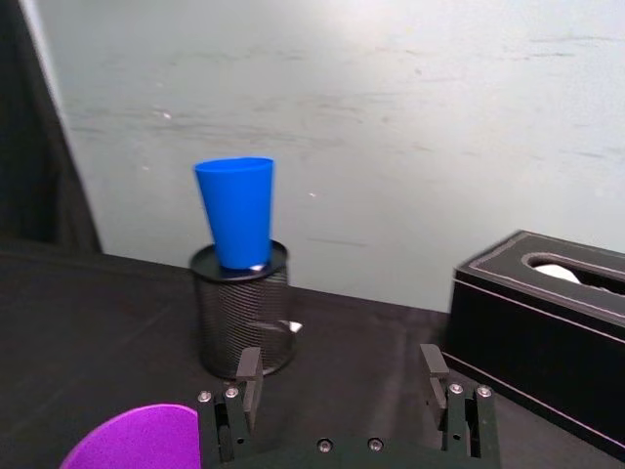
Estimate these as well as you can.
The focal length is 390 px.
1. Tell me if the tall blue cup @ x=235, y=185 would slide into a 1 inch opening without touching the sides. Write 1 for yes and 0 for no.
0
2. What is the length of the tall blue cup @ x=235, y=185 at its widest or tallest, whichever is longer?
Approx. 3.8 inches.
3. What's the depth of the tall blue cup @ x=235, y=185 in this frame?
Approx. 11.0 inches.
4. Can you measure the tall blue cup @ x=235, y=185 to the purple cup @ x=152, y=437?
Approx. 6.5 inches.
